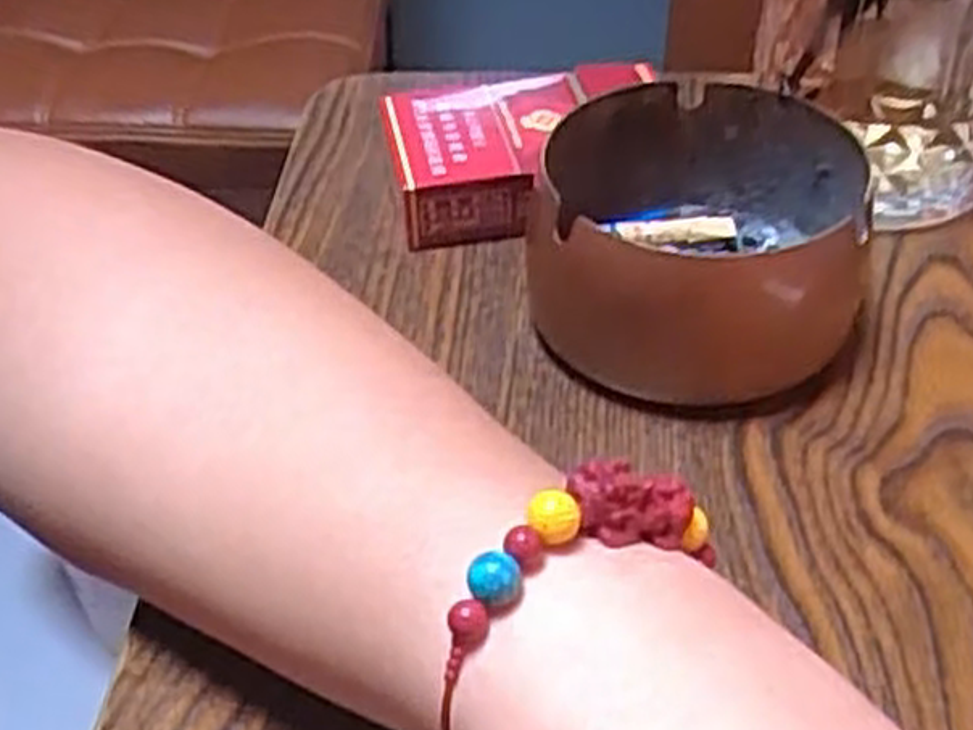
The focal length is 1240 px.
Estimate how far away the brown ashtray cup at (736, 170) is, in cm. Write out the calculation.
Opposite edges: (526, 236), (871, 236)
Actual size ≈ 9.3 cm
Apparent size = 871 - 526 = 345 px
Distance from the camera = focal length * actual size / apparent size = 1240 * 9.3 / 345 = 33.4 cm
